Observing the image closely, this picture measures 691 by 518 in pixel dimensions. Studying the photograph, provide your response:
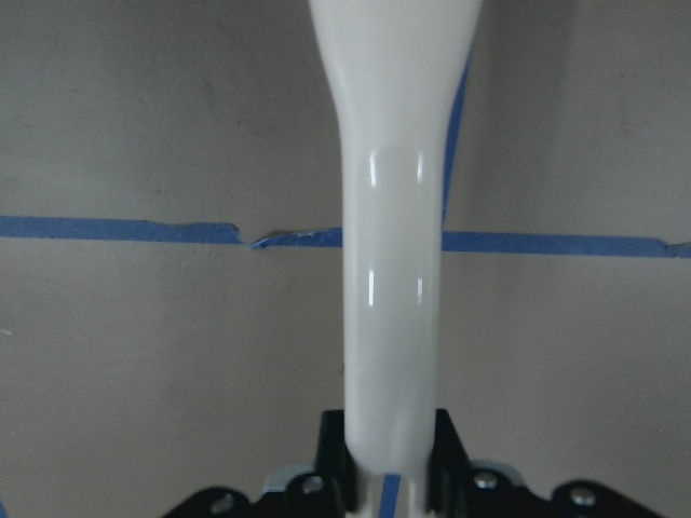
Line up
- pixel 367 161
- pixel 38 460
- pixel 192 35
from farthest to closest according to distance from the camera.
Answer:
pixel 38 460 > pixel 192 35 > pixel 367 161

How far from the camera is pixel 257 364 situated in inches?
9.99

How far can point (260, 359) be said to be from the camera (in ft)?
0.827

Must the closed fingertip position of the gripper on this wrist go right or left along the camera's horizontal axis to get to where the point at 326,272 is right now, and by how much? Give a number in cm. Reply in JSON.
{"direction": "left", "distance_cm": 2.1}

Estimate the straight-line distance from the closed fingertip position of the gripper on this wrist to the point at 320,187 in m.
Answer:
0.103

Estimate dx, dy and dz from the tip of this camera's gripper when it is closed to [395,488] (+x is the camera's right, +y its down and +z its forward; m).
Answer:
(0.015, 0.068, 0.117)

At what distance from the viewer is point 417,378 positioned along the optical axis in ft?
0.406

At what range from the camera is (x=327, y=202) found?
21.3 cm

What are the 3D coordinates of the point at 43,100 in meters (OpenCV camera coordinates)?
(-0.115, -0.061, 0.189)

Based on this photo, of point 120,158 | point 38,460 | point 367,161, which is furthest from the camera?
point 38,460

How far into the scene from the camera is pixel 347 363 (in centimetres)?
12.8

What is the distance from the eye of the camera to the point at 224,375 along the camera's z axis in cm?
25.7

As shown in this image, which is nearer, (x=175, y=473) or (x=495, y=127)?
(x=495, y=127)

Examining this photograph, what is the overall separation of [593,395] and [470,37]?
0.737 ft

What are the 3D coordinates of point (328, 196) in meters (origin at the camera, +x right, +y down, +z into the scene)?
(-0.008, -0.027, 0.211)

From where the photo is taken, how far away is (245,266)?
0.742 feet

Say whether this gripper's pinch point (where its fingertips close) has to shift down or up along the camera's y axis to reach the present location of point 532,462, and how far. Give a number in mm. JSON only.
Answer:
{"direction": "down", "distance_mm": 61}

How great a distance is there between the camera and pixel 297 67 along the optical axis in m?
0.186

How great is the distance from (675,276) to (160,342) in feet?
0.816

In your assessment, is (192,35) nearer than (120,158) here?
Yes

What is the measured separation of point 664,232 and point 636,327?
0.053 m

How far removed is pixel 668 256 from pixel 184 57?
225 mm

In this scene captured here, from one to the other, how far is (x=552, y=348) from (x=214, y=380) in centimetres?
17.3

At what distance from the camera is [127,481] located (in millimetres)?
294

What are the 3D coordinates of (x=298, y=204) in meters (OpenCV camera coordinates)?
(-0.020, -0.024, 0.212)
